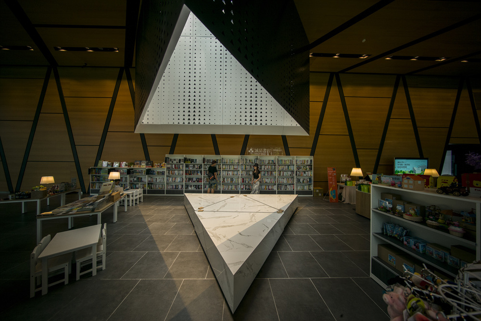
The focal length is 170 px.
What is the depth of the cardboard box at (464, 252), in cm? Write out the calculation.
Opposite edges: (450, 248), (475, 258)
True size ≈ 24.5 cm
Size in the image = √((475 - 450)² + (258 - 248)²) = 27 px
Distance from the camera = focal length × true size / size in the image = 170 × 24.5 / 27 = 154.3 cm
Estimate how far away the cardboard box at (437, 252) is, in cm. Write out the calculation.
Opposite edges: (426, 245), (449, 254)
True size ≈ 25.9 cm
Size in the image = √((449 - 426)² + (254 - 245)²) = 25 px
Distance from the camera = focal length × true size / size in the image = 170 × 25.9 / 25 = 176.1 cm
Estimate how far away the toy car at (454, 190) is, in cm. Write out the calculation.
Opposite edges: (436, 188), (468, 193)
True size ≈ 31.3 cm
Size in the image = √((468 - 436)² + (193 - 188)²) = 32 px
Distance from the camera = focal length × true size / size in the image = 170 × 31.3 / 32 = 166.3 cm
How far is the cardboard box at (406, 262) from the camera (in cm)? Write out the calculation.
Opposite edges: (396, 263), (414, 263)
True size ≈ 21.3 cm
Size in the image = 414 - 396 = 18 px
Distance from the camera = focal length × true size / size in the image = 170 × 21.3 / 18 = 201.2 cm
